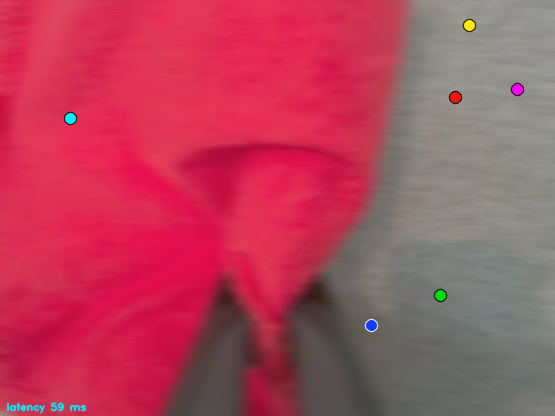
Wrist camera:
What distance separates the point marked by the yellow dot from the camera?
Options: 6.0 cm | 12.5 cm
12.5 cm

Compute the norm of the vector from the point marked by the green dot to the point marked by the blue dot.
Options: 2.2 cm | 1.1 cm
2.2 cm

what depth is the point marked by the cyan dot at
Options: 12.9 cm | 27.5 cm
12.9 cm

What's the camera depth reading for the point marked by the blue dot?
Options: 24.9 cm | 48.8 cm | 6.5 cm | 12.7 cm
12.7 cm

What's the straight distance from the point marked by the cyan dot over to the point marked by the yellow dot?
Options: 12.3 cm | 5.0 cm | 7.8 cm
12.3 cm

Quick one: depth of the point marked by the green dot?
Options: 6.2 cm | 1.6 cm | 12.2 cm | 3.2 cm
12.2 cm

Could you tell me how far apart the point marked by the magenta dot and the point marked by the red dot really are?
1.6 cm

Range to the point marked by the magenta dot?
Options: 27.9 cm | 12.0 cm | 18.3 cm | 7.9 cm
12.0 cm

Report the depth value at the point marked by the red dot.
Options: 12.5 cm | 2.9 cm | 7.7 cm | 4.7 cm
12.5 cm

